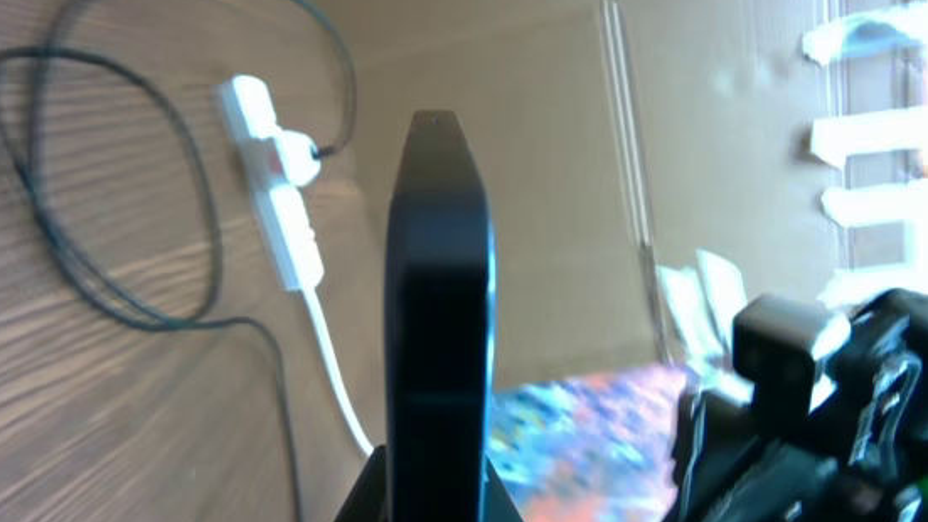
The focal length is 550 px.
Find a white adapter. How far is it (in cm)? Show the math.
Pixel: (282, 167)
Opposite edges: (253, 78), (317, 284)
Size in pixels = √((317 - 253)² + (284 - 78)²) = 216 px
True size ≈ 20.9 cm
Depth = focal length × true size / size in pixels = 550 × 20.9 / 216 = 53.2 cm
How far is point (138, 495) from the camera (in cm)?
30.8
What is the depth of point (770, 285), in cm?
89.1
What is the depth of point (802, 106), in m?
0.82
